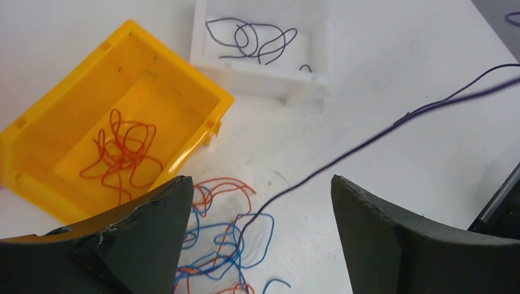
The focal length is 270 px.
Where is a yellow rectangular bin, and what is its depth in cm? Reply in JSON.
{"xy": [105, 139], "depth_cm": 27.6}
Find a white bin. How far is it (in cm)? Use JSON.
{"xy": [276, 81], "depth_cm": 28.4}
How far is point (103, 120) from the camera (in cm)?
27.8
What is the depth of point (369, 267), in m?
0.097
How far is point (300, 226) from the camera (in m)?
0.317
